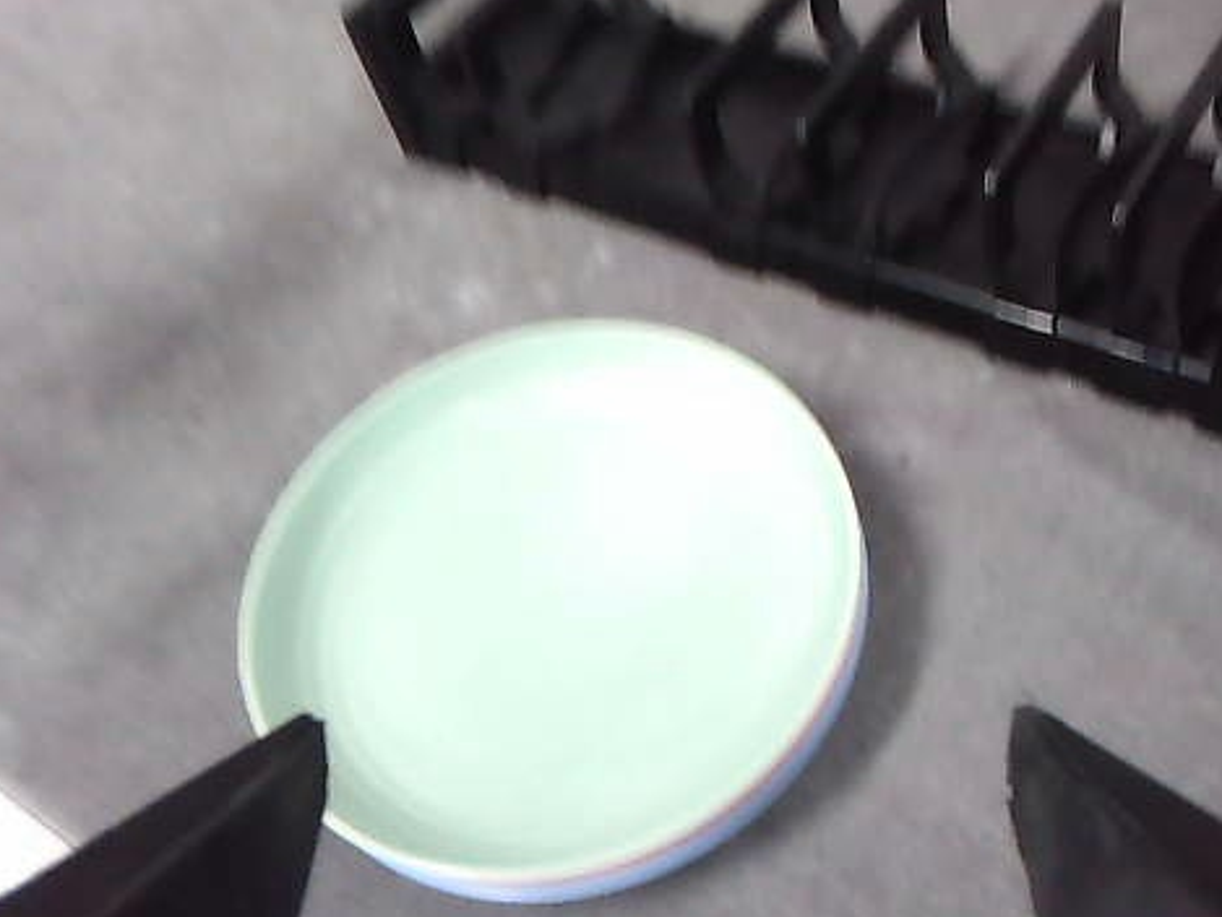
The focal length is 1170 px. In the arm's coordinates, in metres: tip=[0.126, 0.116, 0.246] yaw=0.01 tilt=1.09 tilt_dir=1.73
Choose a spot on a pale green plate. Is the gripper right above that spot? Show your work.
Pale green plate: at (556, 587)
Spot straight below the gripper: below the image
Offset right in the image ~ -0.097 m
Offset up in the image ~ 0.174 m
Image right, in the arm's axes = (cos(yaw), sin(yaw)) = (cos(0.01), sin(0.01)) = (1.000, 0.010)
Image up, in the arm's axes = (-sin(yaw), cos(yaw)) = (-0.010, 1.000)
Move = offset right * image right + offset up * image up = -0.097 * (1.000, 0.010) + 0.174 * (-0.010, 1.000) = (-0.099, 0.173) m
New position = tip + move = (0.126, 0.116) + (-0.099, 0.173) = (0.027, 0.289) m
Distance to move = sqrt((-0.099)**2 + 0.173**2) = 0.199 m
Lined up (within 0.02 m)? 0.199 >= 0.02, so no
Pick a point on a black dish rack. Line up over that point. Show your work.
Black dish rack: at (1134, 261)
Spot straight below the gripper: below the image
Offset right in the image ~ 0.110 m
Offset up in the image ~ 0.242 m
Image right, in the arm's axes = (cos(yaw), sin(yaw)) = (cos(0.01), sin(0.01)) = (1.000, 0.010)
Image up, in the arm's axes = (-sin(yaw), cos(yaw)) = (-0.010, 1.000)
Move = offset right * image right + offset up * image up = 0.110 * (1.000, 0.010) + 0.242 * (-0.010, 1.000) = (0.108, 0.243) m
New position = tip + move = (0.126, 0.116) + (0.108, 0.243) = (0.234, 0.359) m
Distance to move = sqrt(0.108**2 + 0.243**2) = 0.266 m
Lined up before moving (within 0.02 m)? 0.266 >= 0.02, so no
